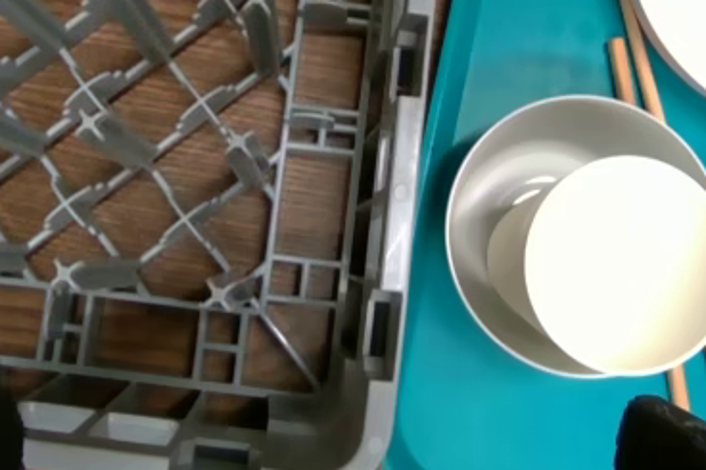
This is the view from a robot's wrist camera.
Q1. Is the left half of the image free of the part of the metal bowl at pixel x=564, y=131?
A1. yes

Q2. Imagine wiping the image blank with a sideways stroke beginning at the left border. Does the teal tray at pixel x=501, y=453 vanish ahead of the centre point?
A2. no

